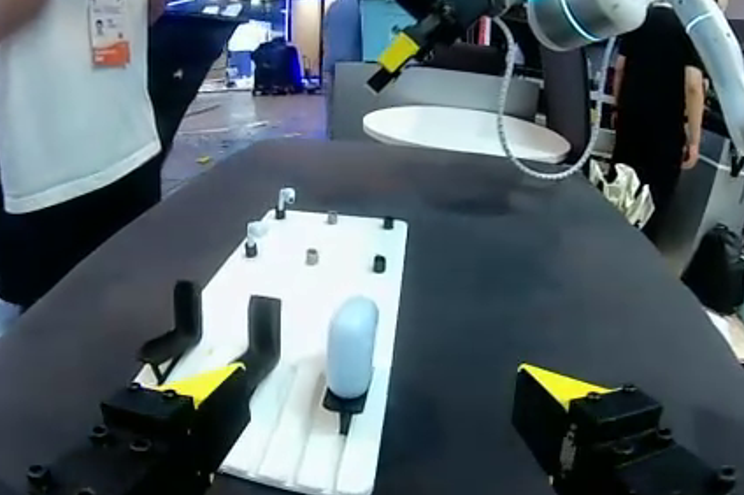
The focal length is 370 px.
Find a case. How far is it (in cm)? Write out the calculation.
Location: (350, 341)
Edges: (326, 363), (373, 367)
Apparent size = √((373 − 326)² + (367 − 363)²) = 47 px
Physical size ≈ 2.3 cm
Distance = focal length × physical size ÷ apparent size = 370 × 2.3 ÷ 47 = 18.1 cm
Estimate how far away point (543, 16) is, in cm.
40.6
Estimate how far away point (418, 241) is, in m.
0.379
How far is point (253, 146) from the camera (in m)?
0.683
